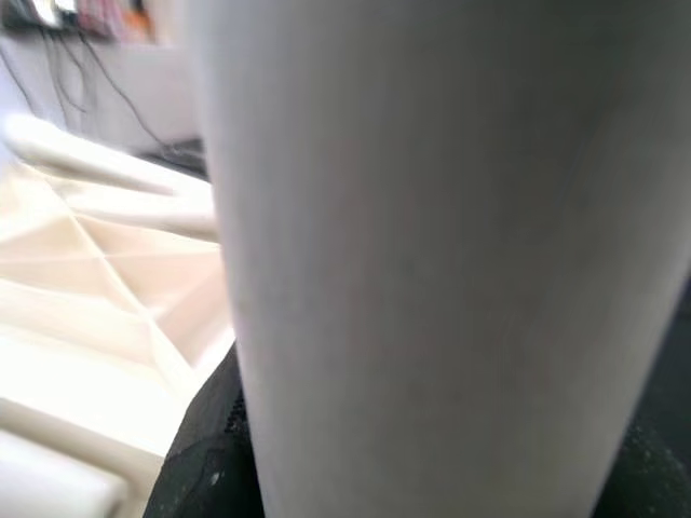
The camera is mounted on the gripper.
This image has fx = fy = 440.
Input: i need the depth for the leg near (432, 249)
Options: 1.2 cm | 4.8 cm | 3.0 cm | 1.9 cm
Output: 4.8 cm
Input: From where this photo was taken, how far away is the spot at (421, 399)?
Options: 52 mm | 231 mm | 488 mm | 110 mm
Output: 52 mm
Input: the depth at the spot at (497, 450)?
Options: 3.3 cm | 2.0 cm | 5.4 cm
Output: 5.4 cm
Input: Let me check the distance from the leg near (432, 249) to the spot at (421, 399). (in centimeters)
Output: 1.8 cm
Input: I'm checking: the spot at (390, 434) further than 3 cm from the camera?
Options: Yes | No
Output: Yes
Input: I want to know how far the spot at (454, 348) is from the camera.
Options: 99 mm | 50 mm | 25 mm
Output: 50 mm
